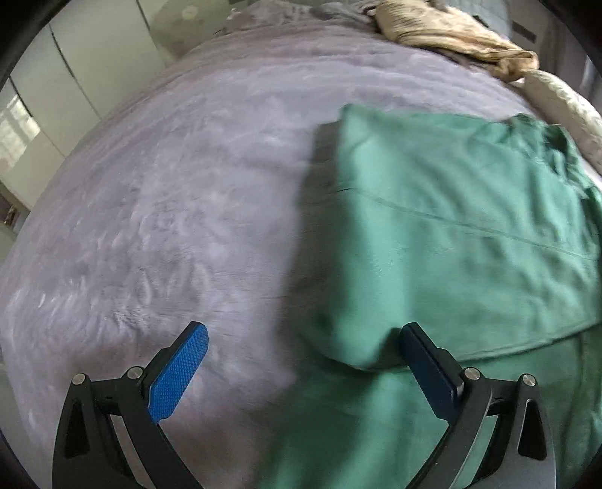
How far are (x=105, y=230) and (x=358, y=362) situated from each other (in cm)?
26.4

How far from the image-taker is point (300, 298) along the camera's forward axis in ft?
0.44

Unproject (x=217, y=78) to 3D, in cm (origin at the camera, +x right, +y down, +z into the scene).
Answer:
(-14.8, -31.9, 31.2)

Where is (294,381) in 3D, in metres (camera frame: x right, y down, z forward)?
(-0.003, 0.070, 0.114)

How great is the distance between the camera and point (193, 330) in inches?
3.91

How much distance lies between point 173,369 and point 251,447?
0.07 m

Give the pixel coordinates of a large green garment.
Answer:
(451, 233)

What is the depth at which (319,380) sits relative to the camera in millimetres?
110

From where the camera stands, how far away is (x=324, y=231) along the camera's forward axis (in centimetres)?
14.9

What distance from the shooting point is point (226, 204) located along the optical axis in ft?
0.56

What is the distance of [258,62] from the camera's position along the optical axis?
0.33m

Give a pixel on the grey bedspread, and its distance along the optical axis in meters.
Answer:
(169, 187), 0.191 meters

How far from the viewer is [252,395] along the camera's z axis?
113 millimetres

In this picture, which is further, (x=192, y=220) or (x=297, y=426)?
(x=192, y=220)

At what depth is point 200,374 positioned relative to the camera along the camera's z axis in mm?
121

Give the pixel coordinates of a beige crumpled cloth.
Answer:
(451, 34)

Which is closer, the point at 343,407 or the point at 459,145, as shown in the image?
the point at 343,407

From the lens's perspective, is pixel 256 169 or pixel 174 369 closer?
pixel 174 369

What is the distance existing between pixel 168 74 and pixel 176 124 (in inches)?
17.10

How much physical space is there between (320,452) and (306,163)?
198 millimetres
